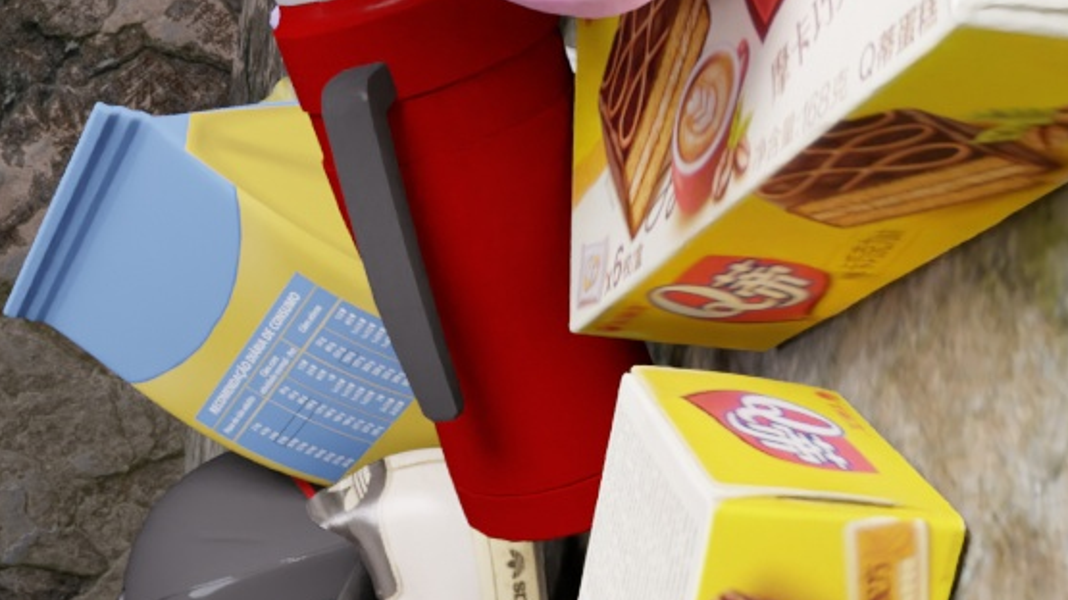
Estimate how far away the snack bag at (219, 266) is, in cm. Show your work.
Edge pixels: (3, 310), (375, 310)
True size ≈ 14.8 cm
Apparent size = 375 - 3 = 372 px
Focal length ≈ 1770 px
Depth = focal length * true size / apparent size = 1770 * 14.8 / 372 = 70.4 cm
